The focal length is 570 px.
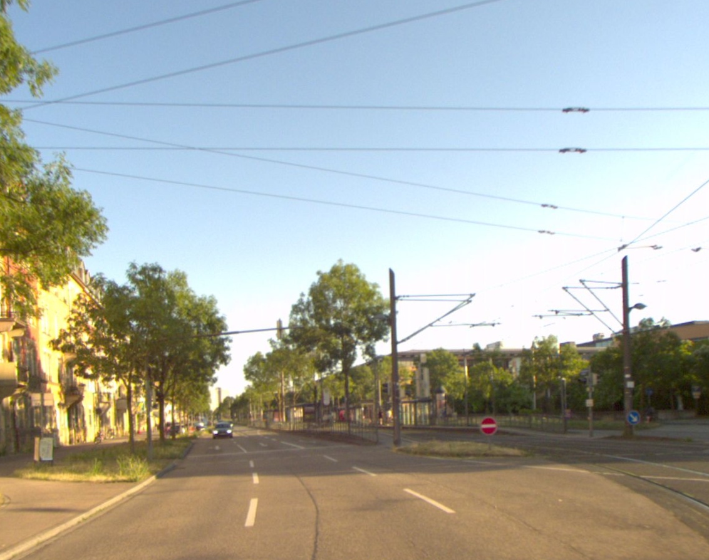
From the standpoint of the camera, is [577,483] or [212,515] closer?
[212,515]

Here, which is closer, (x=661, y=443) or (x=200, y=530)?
(x=200, y=530)

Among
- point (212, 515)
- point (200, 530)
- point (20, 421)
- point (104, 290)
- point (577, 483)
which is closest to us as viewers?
point (200, 530)

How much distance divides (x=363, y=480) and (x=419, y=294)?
15343 mm

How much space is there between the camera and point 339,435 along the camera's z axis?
34.6m

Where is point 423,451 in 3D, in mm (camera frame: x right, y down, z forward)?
(2525, 6297, 20569)

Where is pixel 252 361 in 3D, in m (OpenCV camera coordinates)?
(-13.30, 10.29, 71.79)

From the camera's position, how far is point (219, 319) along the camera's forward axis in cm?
3580

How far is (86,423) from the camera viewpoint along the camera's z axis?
51.0 metres

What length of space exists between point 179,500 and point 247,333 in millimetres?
14073

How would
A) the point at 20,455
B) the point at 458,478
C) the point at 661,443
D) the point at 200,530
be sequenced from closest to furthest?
the point at 200,530
the point at 458,478
the point at 661,443
the point at 20,455

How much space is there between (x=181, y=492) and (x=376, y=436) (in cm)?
1647

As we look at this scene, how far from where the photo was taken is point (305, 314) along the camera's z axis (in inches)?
1530

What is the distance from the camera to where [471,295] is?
93.2 feet

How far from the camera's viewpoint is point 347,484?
1248 cm

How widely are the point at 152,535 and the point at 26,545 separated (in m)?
1.76

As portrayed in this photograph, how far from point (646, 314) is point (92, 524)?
44853mm

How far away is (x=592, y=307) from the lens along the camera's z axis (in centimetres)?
2655

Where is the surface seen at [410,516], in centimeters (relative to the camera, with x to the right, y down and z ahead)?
(87, 366, 845)

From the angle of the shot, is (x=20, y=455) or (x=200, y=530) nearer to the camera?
(x=200, y=530)

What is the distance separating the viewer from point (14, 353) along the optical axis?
3355 centimetres

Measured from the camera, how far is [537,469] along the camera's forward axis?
13.7 meters

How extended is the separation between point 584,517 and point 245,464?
15512 mm
